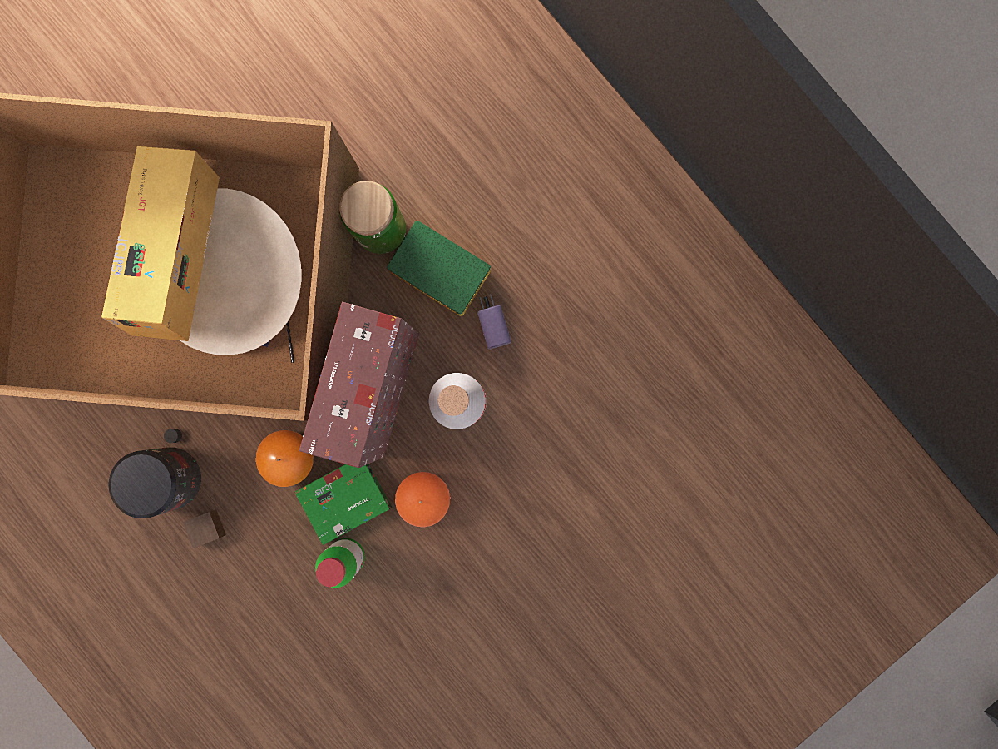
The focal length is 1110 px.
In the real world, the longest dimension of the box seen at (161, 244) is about 0.205 meters.
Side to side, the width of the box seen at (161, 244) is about 0.093 meters.
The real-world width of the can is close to 0.071 meters.
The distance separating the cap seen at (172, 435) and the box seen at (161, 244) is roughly 0.246 meters.
